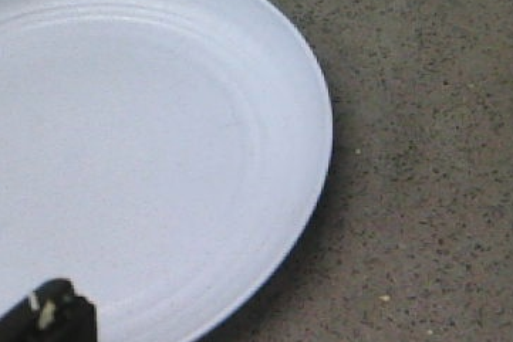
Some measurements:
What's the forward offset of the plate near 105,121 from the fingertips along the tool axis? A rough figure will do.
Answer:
about 8 inches
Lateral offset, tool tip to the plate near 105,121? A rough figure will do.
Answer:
4 inches left
